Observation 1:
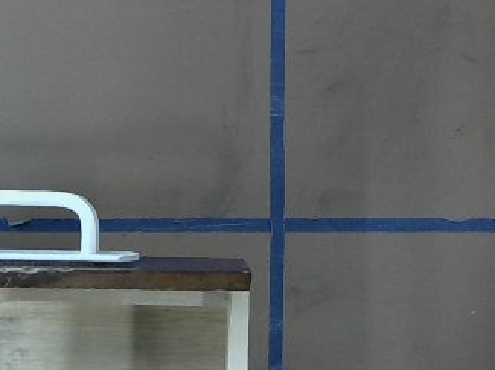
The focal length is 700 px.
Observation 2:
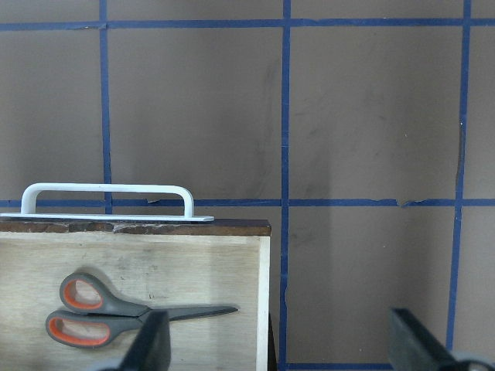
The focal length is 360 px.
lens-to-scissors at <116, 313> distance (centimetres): 38.0
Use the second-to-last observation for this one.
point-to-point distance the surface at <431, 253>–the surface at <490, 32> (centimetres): 15.7
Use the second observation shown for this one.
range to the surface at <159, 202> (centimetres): 49.7
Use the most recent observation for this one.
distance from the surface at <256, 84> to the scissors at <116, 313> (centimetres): 32.7
